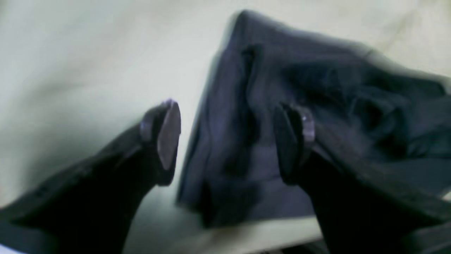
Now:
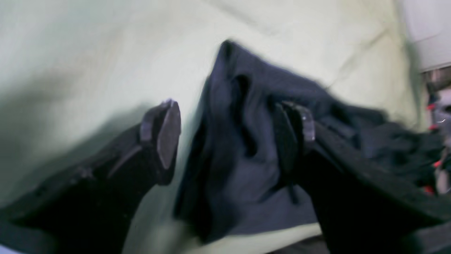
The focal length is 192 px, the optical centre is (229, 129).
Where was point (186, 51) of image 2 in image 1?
[192, 30]
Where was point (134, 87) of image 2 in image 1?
[141, 71]
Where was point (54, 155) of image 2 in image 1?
[72, 139]
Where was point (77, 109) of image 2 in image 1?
[89, 97]
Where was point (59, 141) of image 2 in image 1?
[75, 127]
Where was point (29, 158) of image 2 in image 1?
[52, 143]
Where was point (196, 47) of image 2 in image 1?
[203, 24]
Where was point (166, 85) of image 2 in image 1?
[173, 67]
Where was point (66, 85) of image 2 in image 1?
[78, 74]
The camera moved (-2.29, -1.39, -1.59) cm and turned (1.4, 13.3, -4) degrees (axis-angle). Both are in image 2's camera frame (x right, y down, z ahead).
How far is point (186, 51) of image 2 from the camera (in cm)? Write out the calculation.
Match in image 1: (192, 30)
Lens distortion: small
Without the rotation = (192, 30) rotated by (-1.4, -13.3, 4) degrees = (151, 25)
Parallax in x = 151 - 186 = -35 px
Pixels from centre = 151 - 229 = -78 px
Depth = (focal length * move right - pixels from centre * move ahead) / parallax = (192 * (-2.29) - (-78) * (-1.59)) / (-35) = (-439.68 - 124.02) / (-35) = -563.7 / (-35) = 16.1 cm
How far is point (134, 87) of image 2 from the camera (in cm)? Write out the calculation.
Match in image 1: (141, 71)
Lens distortion: small
Without the rotation = (141, 71) rotated by (-1.4, -13.3, 4) degrees = (86, 59)
Parallax in x = 86 - 134 = -48 px
Pixels from centre = 86 - 229 = -143 px
Depth = (focal length * move right - pixels from centre * move ahead) / parallax = (192 * (-2.29) - (-143) * (-1.59)) / (-48) = (-439.68 - 227.37) / (-48) = -667.05 / (-48) = 13.9 cm
